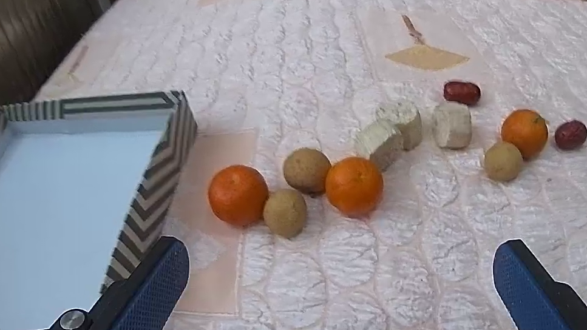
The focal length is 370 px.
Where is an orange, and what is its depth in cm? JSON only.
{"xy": [353, 182], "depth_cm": 19.7}
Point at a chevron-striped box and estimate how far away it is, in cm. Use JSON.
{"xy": [60, 194], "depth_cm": 22.3}
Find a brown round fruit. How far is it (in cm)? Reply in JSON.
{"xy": [306, 166], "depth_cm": 21.1}
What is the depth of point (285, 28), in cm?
37.0
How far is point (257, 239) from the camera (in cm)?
20.2
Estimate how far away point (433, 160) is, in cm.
23.8
